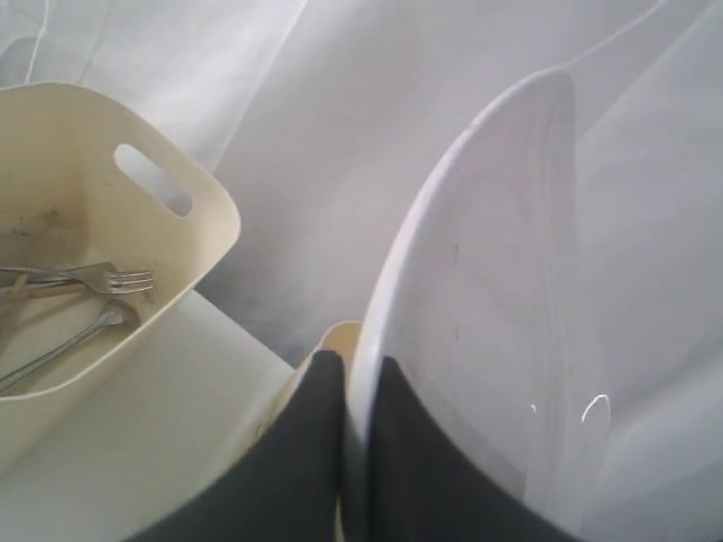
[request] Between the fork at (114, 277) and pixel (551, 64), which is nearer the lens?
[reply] Pixel (551, 64).
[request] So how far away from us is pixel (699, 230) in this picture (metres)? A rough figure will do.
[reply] 0.47 meters or so.
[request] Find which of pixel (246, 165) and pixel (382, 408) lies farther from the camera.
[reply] Pixel (246, 165) is further away.
